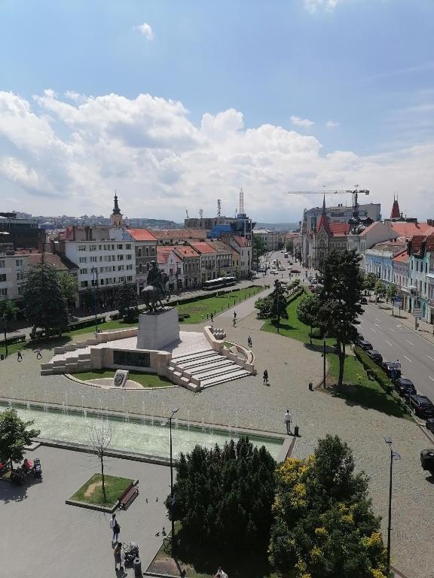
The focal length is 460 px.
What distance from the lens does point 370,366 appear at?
40156mm

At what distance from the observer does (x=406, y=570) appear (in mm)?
16203

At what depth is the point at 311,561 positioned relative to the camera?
1423 cm

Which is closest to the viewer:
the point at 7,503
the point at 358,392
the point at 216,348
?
the point at 7,503

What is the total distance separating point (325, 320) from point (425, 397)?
28.3 ft

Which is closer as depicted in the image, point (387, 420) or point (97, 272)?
point (387, 420)

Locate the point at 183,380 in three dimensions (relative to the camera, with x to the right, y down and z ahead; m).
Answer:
(-2.61, 7.12, 35.62)

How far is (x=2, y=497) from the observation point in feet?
68.8

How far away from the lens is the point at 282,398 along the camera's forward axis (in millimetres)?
32594

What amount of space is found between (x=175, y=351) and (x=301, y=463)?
23.9 meters

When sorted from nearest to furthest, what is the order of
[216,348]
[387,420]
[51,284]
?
1. [387,420]
2. [216,348]
3. [51,284]

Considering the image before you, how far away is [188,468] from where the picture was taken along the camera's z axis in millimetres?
18766

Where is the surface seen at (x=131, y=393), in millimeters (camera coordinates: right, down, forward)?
(-6406, 7873, 34312)

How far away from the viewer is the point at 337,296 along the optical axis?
115 feet

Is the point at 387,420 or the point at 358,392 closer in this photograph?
the point at 387,420

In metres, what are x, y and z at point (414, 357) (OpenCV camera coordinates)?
(19.60, 6.76, 45.41)

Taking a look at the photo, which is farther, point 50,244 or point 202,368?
point 50,244

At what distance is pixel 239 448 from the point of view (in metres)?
19.8

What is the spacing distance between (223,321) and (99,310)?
906 inches

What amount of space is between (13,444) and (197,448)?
948 centimetres

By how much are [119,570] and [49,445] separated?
11.4 metres

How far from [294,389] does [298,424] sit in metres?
6.65

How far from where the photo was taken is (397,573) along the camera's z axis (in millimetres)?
16094
